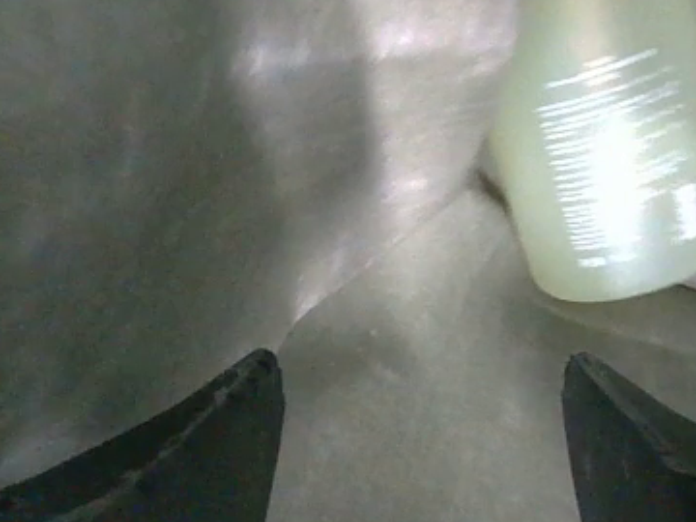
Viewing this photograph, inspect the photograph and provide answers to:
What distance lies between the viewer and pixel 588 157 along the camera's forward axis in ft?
0.83

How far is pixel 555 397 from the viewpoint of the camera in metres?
0.26

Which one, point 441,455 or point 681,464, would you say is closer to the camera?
point 681,464

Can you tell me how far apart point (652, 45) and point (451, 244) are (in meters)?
0.11

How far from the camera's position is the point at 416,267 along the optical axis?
29.4cm

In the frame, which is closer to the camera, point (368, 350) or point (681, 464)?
point (681, 464)

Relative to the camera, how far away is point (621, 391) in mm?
113

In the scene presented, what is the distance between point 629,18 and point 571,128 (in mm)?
40

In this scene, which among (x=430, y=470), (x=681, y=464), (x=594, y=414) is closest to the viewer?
(x=681, y=464)

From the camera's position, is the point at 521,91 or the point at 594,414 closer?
the point at 594,414

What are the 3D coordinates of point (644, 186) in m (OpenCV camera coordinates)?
(0.105, -0.026, 0.256)

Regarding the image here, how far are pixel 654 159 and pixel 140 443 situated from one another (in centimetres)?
21.2

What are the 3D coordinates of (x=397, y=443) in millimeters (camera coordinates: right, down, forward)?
(16, 58, 237)

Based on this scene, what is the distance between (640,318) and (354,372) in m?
0.12

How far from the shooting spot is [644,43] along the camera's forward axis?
0.789 feet

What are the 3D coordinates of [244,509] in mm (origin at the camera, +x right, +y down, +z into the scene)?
(-16, 38, 118)

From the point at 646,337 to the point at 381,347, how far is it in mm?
110

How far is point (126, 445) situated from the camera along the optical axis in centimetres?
9.8

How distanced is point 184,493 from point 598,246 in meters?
0.21

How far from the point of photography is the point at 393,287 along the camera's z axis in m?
0.29

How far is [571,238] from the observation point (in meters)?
0.27

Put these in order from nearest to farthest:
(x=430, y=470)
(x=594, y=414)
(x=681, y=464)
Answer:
(x=681, y=464), (x=594, y=414), (x=430, y=470)

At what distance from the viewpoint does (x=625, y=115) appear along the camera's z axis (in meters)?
0.25
